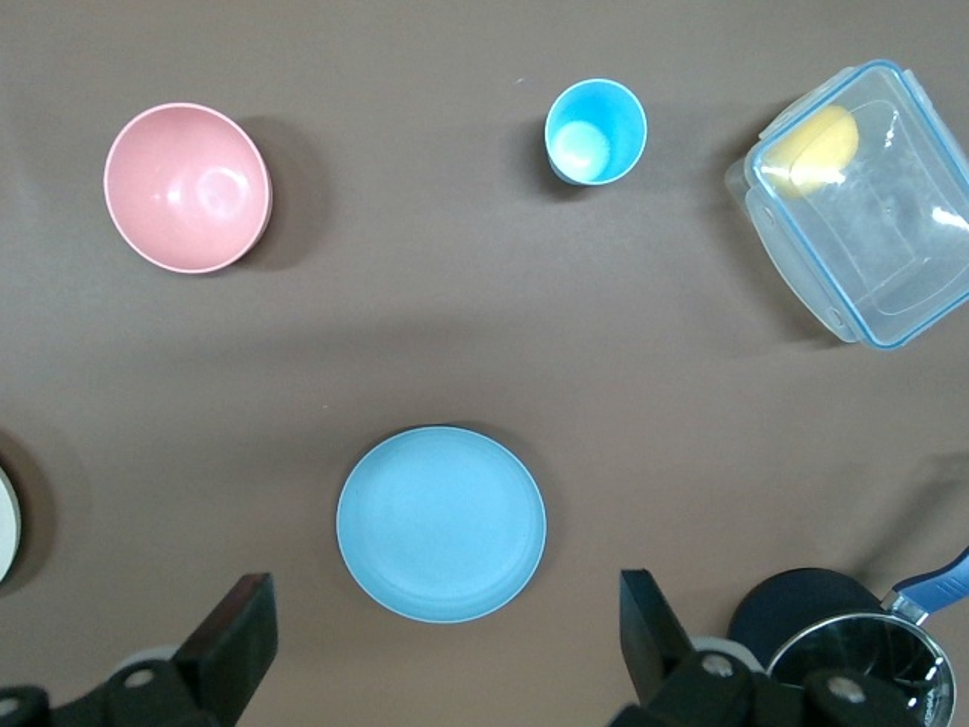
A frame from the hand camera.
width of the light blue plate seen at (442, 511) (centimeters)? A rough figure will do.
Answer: 20 cm.
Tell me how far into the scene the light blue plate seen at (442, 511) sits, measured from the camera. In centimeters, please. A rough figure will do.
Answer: 58 cm.
